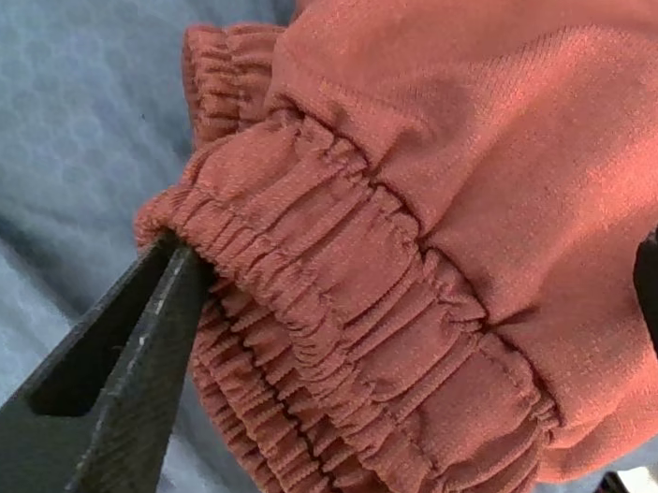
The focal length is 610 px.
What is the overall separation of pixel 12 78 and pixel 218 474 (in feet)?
0.409

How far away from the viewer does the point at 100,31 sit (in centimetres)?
17.6

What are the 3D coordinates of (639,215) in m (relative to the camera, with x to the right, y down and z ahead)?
(0.067, -0.007, 0.125)

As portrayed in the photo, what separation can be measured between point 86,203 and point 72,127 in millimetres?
21

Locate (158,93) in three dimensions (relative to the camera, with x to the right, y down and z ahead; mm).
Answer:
(-49, -44, 181)

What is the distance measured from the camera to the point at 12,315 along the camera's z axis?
16.6cm

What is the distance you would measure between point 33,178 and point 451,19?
0.391ft

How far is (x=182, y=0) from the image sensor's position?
181 mm

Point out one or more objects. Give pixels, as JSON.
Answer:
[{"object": "garment", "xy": [491, 135]}]

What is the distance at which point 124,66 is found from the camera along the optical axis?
0.178 meters

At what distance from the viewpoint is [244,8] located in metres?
0.186

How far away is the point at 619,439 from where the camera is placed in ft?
0.437

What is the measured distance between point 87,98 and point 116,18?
2.4 cm

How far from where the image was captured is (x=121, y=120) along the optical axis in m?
0.178

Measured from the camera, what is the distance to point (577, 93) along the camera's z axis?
119 millimetres
